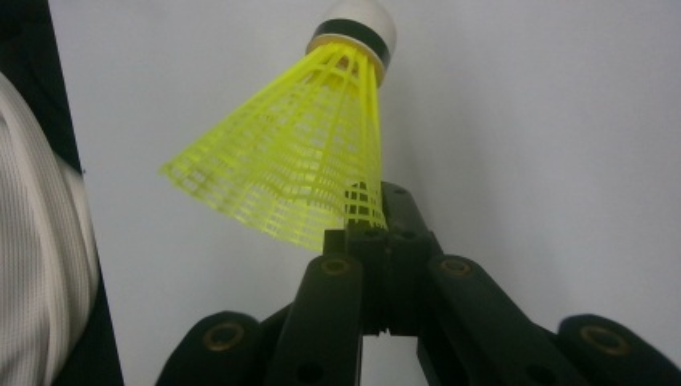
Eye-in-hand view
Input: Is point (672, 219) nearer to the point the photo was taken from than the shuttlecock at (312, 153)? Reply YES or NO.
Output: NO
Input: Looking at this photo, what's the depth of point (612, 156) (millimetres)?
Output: 218
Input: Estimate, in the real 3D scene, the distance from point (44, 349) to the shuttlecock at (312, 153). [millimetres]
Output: 261
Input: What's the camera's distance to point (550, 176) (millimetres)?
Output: 216
